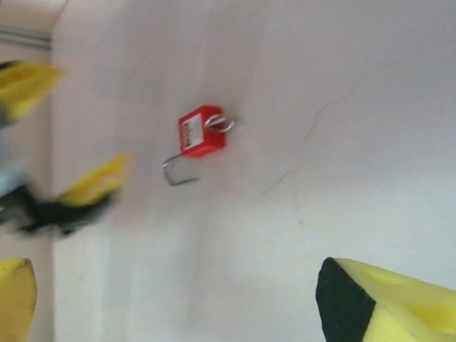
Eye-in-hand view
How far to the left or right of where the gripper is pointing is the padlock at (204, 128)?
a) right: 2.4 centimetres
b) left: 2.4 centimetres

a

would 10 centimetres of forward travel leave the gripper short of the padlock at (204, 128)
a) No
b) Yes

b

